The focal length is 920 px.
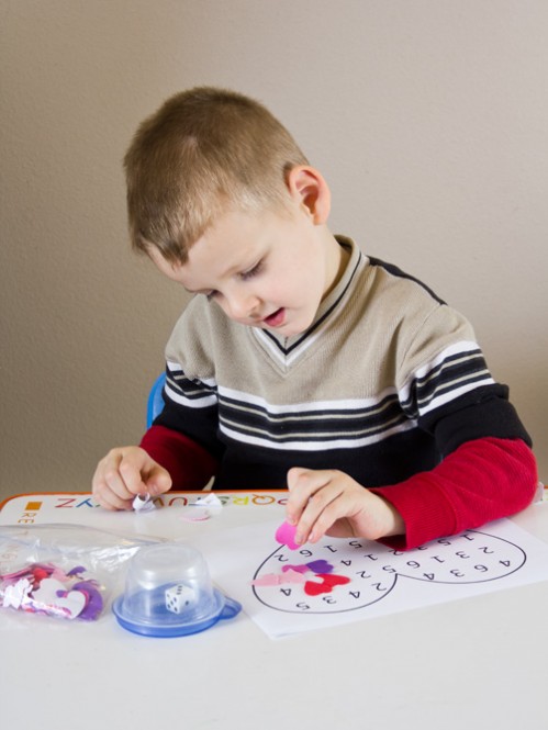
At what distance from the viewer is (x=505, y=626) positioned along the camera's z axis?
58cm

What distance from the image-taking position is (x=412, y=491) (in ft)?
2.50

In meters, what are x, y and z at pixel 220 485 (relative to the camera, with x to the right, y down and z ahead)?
(-0.06, 0.14, 1.09)

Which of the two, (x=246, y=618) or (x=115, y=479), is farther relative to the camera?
(x=115, y=479)

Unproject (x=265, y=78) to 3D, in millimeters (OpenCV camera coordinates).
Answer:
(-16, -508, 1628)

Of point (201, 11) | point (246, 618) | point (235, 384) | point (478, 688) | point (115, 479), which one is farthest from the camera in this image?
point (201, 11)

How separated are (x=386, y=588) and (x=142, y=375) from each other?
116cm

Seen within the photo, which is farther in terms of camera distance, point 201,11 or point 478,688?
point 201,11

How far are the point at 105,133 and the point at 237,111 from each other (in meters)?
0.84

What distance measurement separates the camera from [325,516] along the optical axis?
2.25ft

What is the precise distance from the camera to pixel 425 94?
165cm

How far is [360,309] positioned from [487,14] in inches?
36.0

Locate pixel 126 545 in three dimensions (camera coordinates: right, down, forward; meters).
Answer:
(-0.12, 0.14, 0.73)

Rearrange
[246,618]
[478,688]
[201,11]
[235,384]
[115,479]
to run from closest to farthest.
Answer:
[478,688] → [246,618] → [115,479] → [235,384] → [201,11]

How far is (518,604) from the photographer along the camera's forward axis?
2.00 feet

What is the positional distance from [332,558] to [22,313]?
3.79ft

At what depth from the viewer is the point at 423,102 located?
5.41 ft

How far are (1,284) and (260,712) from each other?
1349 millimetres

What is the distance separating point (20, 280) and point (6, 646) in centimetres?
120

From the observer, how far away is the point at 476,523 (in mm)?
752

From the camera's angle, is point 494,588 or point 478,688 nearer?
point 478,688

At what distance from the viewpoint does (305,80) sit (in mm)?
1632

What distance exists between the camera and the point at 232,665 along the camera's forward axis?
21.4 inches
